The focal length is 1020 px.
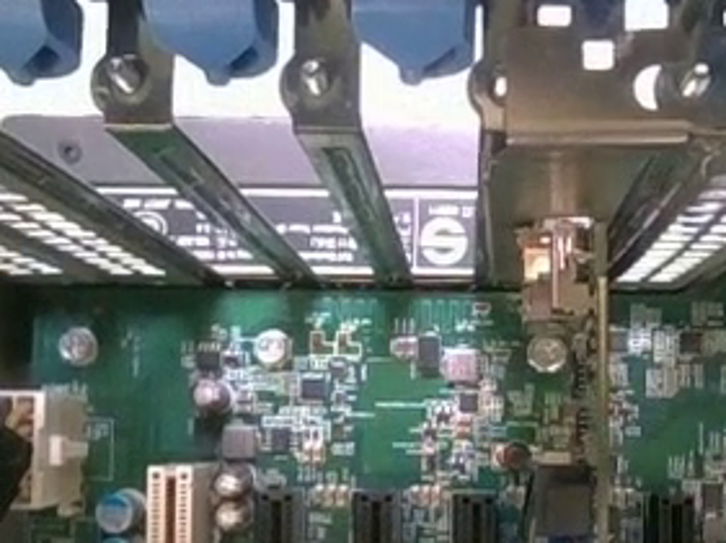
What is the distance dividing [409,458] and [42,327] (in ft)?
0.276

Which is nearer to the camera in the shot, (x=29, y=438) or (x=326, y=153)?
(x=326, y=153)

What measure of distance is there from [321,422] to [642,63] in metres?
0.126

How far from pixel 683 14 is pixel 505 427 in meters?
0.120

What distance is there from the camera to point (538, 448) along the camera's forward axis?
21.2 cm

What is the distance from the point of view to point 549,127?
0.369 ft

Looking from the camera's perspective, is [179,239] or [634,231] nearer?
[634,231]

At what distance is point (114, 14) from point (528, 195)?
5.7 centimetres

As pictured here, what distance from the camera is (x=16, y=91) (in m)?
0.119

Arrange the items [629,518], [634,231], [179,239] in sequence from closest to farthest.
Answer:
[634,231], [179,239], [629,518]

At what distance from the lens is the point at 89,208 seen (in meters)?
0.159

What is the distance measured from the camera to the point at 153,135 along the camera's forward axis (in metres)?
0.121

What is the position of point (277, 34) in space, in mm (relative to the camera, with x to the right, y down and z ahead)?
(-8, -24, 111)

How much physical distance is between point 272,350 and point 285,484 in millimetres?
29

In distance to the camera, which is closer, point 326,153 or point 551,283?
point 326,153

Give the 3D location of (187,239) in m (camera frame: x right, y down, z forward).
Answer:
(-0.030, -0.005, 0.181)

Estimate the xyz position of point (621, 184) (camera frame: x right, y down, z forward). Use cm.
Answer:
(3.3, -1.1, 13.1)

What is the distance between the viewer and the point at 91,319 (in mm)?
227

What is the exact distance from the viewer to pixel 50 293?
0.229 meters

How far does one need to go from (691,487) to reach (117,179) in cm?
13.3

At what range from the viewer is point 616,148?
0.379 ft

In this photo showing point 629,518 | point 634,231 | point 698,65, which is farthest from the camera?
point 629,518

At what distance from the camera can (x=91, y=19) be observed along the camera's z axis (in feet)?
0.378
